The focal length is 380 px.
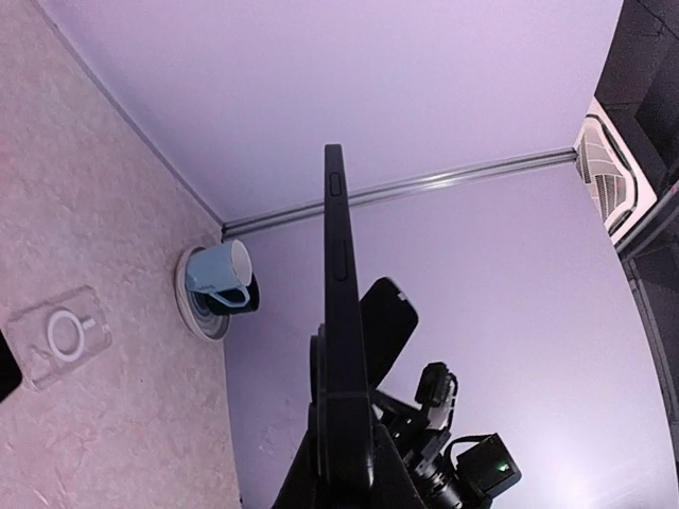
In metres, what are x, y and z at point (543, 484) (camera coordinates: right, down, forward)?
(0.409, 0.461, 0.581)

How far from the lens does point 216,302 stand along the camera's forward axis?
0.67 metres

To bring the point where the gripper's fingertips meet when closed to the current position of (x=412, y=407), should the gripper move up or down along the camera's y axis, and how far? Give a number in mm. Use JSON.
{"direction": "down", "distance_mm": 113}

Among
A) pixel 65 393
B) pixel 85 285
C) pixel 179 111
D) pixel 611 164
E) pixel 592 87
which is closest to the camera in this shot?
pixel 65 393

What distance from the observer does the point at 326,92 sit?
0.62 meters

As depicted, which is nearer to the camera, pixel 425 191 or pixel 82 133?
pixel 82 133

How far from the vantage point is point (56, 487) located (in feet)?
0.82

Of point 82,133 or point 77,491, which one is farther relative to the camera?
point 82,133

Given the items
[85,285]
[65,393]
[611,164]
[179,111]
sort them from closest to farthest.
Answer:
[65,393], [85,285], [179,111], [611,164]

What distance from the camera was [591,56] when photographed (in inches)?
22.41

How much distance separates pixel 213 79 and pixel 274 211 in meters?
0.42

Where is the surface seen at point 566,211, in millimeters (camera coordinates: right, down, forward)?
(552, -108, 803)

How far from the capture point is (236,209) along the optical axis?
2.899 ft

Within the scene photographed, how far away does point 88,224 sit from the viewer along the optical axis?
41.5 centimetres

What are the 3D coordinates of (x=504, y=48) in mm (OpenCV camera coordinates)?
(294, -373, 559)

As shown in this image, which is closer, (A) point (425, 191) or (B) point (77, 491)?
(B) point (77, 491)

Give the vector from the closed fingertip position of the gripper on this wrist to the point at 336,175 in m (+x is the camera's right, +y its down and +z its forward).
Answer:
(-0.003, -0.079, 0.035)

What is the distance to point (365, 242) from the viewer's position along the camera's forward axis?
2.862 feet

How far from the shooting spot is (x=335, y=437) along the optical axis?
61 millimetres

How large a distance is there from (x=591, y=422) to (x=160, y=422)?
80.5 cm

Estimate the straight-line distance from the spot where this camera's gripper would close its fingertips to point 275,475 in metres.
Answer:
0.74

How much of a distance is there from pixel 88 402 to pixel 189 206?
46.9 centimetres

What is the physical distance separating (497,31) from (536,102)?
23.0 centimetres

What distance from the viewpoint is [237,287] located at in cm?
62.1

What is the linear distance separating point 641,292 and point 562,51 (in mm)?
2678

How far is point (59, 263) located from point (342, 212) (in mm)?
408

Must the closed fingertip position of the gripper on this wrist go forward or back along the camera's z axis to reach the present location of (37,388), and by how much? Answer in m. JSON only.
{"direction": "forward", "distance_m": 0.180}
